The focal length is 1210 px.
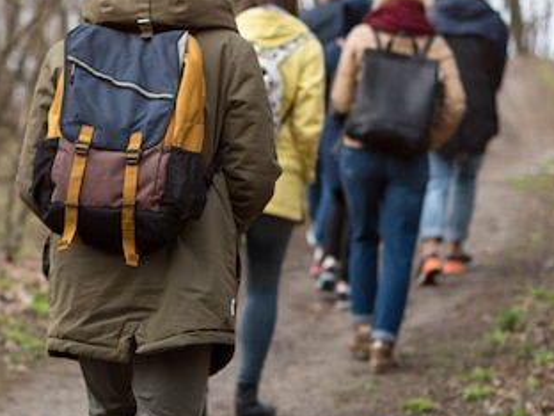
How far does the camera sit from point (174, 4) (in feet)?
12.3

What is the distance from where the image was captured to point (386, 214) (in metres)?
6.98

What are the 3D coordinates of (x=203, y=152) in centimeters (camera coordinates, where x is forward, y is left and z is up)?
(377, 23, 17)

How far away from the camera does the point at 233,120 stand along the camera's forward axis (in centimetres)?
382

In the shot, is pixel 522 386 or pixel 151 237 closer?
pixel 151 237

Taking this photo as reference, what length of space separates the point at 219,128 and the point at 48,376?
4133 millimetres

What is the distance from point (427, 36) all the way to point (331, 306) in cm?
269

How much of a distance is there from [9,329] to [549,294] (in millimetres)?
3738

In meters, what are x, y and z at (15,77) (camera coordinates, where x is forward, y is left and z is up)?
(13.57, 2.88, 1.44)

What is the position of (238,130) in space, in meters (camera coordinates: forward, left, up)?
(3.83, 0.12, 0.24)

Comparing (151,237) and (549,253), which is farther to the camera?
(549,253)

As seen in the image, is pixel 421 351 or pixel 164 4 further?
pixel 421 351

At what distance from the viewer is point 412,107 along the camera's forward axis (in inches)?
267

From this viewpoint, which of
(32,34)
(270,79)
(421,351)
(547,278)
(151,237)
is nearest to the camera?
(151,237)

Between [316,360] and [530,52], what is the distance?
33458 mm

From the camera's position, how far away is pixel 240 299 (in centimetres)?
909

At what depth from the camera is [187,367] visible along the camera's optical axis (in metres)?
3.76

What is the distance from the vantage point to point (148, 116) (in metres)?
3.60

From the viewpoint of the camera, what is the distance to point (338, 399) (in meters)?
6.84

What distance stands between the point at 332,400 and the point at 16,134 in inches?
349

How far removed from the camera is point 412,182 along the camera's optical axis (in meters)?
6.94

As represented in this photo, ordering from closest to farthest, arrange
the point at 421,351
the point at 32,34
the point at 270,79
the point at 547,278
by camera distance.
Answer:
1. the point at 270,79
2. the point at 421,351
3. the point at 547,278
4. the point at 32,34

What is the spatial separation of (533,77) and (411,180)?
74.7 feet
